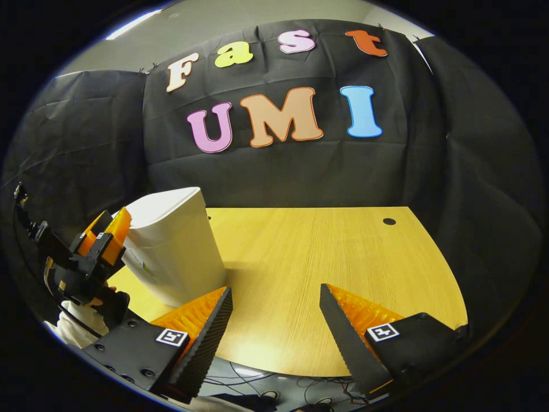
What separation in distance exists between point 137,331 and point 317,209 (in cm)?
81.2

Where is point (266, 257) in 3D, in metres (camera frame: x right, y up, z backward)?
(-0.021, -0.168, -0.524)

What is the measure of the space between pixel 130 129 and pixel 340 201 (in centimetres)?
144.1

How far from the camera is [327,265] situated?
46.2 cm

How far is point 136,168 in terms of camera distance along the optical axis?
3.452 ft

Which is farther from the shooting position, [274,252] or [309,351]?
[274,252]

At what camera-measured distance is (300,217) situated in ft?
2.510

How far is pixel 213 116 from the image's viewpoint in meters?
0.825

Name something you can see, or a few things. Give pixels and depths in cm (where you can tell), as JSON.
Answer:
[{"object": "garbage bin", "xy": [170, 246]}, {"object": "desk", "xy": [307, 269], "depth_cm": 45.7}]

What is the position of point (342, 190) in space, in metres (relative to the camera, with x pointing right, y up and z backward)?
(0.304, 0.085, -0.801)

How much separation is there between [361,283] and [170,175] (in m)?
1.175

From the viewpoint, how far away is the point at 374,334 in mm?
60

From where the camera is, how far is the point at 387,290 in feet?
1.110

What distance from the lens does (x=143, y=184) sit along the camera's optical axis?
112.3 cm

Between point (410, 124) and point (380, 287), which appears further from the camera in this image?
point (410, 124)

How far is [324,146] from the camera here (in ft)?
2.459

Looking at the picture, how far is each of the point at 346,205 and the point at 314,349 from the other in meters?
0.708

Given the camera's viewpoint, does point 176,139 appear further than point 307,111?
Yes
